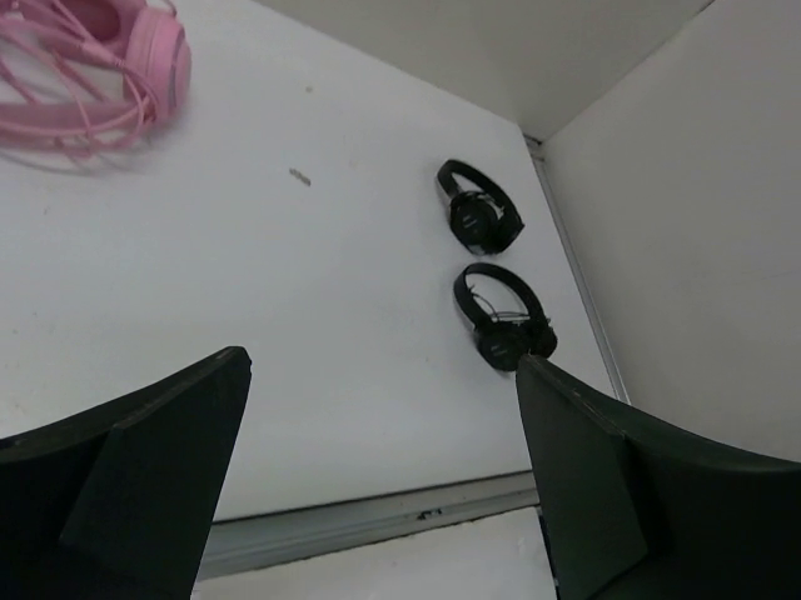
Going 0.19 metres along the direction the fingers point: short of the earcup at x=159, y=55 still? -> yes
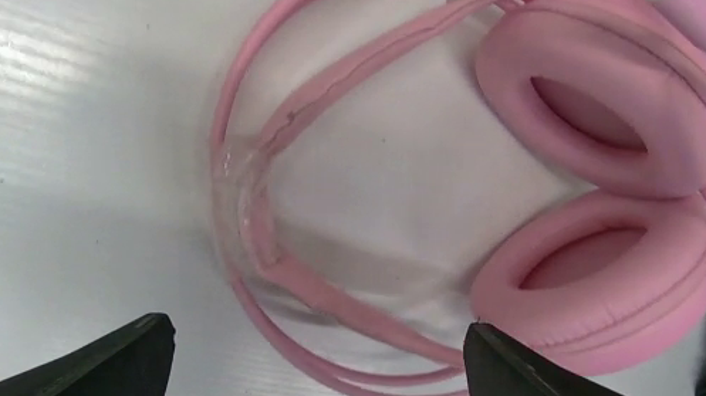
Going 0.03 metres along the direction the fingers point: short of the earcup at x=604, y=280 still? -> yes
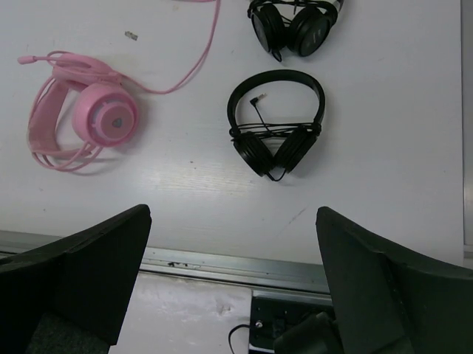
Going 0.5 metres along the direction the fingers point: short of the earcup at x=252, y=149 still? -> no
